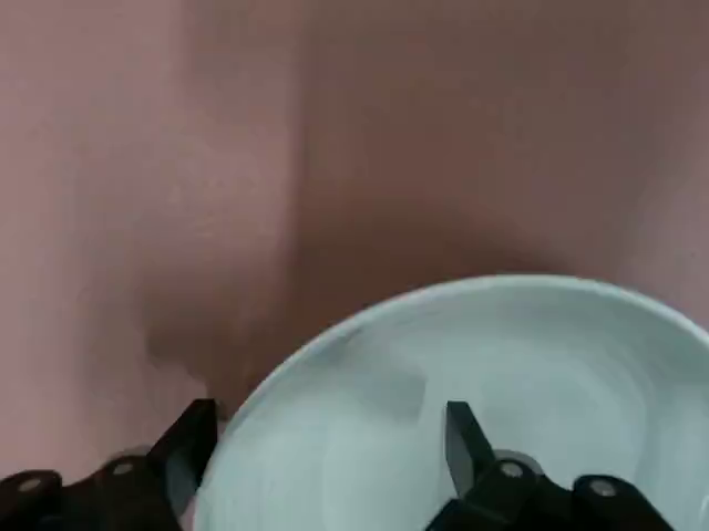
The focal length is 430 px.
Prompt: What depth would a depth sensor at the camera report for pixel column 418, row 273? (in centimeters) Digits only.
Response: 14.6

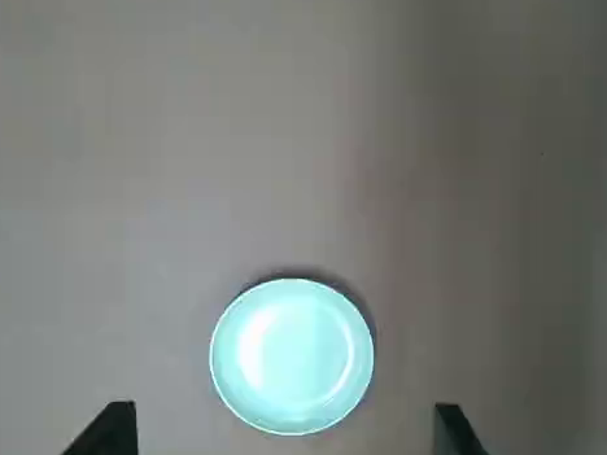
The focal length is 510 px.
Prompt: What depth would a depth sensor at the camera report for pixel column 424, row 379? (in centimeters) Digits only.
Response: 63.2

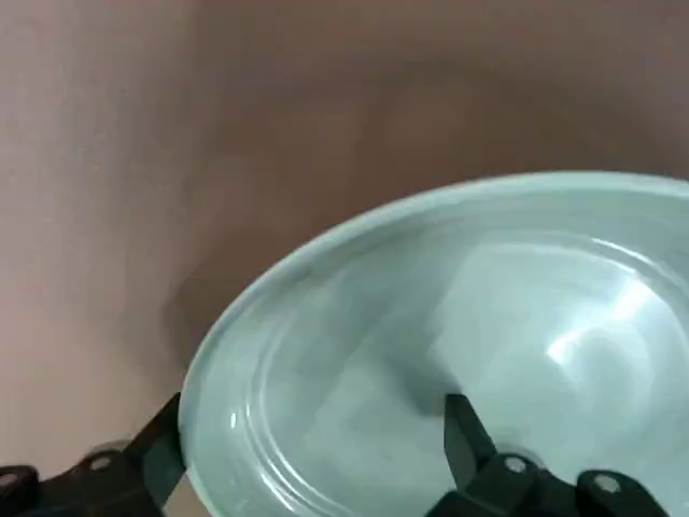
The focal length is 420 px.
Prompt: What depth would a depth sensor at the camera report for pixel column 207, row 429? (in centimeters) Digits only.
Response: 13.4

